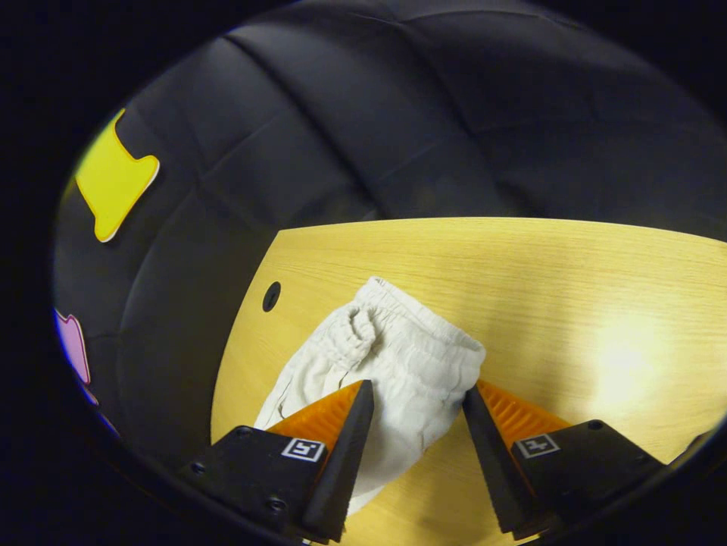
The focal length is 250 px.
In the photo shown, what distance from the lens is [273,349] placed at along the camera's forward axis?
0.290m

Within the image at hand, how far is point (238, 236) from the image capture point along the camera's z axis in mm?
410

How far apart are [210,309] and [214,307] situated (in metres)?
0.010

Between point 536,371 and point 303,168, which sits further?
point 303,168

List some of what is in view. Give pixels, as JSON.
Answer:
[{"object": "tabletop", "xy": [608, 303]}, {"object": "gathered waist", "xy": [411, 341]}]

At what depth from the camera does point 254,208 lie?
0.415 m

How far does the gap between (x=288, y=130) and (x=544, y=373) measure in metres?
0.545

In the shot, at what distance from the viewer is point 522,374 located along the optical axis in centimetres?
11.8

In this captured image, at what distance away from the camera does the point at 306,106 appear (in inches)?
14.54

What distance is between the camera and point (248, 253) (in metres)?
0.436

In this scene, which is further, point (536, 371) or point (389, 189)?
point (389, 189)

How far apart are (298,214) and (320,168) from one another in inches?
4.72

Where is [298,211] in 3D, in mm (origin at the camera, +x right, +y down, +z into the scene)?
(-142, -147, 491)

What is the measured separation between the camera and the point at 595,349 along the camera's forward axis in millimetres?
93

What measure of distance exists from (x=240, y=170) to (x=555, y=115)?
555 millimetres

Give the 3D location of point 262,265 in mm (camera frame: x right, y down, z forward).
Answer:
(-202, -18, 453)

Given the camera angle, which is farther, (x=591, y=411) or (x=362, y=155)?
(x=362, y=155)

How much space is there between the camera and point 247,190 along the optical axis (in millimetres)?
387
